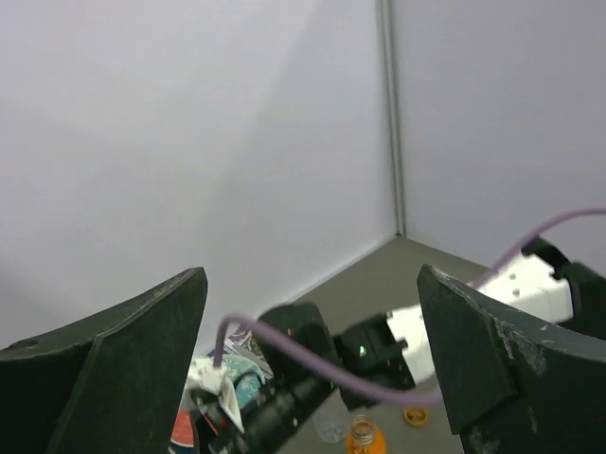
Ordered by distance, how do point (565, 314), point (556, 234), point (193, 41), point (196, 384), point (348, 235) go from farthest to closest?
point (348, 235) → point (556, 234) → point (193, 41) → point (565, 314) → point (196, 384)

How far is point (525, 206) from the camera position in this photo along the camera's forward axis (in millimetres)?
904

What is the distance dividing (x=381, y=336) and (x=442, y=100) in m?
0.777

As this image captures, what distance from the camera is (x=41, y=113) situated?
624mm

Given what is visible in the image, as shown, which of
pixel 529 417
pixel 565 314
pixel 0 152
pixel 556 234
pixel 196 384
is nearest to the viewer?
pixel 529 417

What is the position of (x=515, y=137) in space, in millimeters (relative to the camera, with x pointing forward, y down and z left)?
(858, -211, -486)

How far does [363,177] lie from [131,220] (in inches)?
26.02

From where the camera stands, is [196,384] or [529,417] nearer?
[529,417]

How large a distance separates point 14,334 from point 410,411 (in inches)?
29.48

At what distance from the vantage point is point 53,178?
0.658 meters

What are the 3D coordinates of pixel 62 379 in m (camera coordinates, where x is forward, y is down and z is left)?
(0.071, 0.029, 0.048)

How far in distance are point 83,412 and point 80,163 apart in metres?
0.725

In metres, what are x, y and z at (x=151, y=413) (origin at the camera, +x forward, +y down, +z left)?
(0.105, 0.054, 0.045)

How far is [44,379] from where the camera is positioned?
0.218ft

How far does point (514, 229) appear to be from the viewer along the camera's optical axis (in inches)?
37.37

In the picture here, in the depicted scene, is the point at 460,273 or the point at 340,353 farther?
the point at 460,273

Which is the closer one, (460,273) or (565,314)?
(565,314)

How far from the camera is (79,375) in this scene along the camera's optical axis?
0.247ft

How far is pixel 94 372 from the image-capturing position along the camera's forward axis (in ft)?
0.260

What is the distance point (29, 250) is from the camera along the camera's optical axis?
663 mm

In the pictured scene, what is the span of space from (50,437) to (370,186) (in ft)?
3.696

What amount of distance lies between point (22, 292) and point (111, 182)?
256mm

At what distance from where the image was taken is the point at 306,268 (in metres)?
1.081
